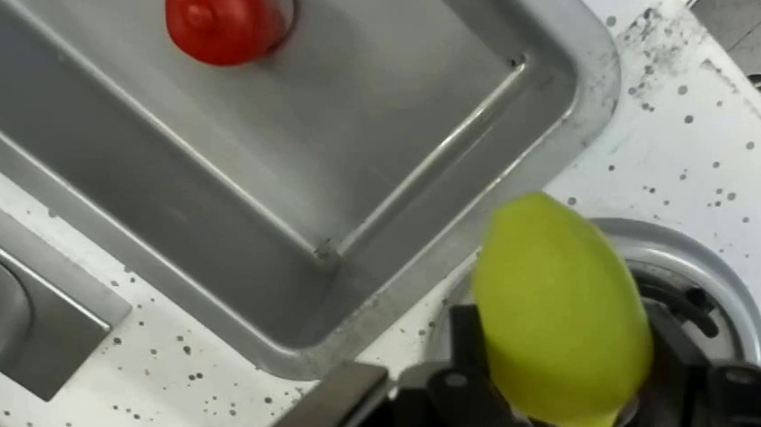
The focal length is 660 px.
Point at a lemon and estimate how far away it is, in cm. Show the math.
Position in the image: (567, 334)
Endpoints: (476, 267), (647, 374)
Size in the image = √((647 − 476)² + (374 − 267)²) = 202 px
Physical size ≈ 4.4 cm
Distance = focal length × physical size ÷ size in the image = 660 × 4.4 ÷ 202 = 14.4 cm
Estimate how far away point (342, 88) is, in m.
0.281
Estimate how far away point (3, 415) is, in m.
0.292
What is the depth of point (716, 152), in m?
0.232
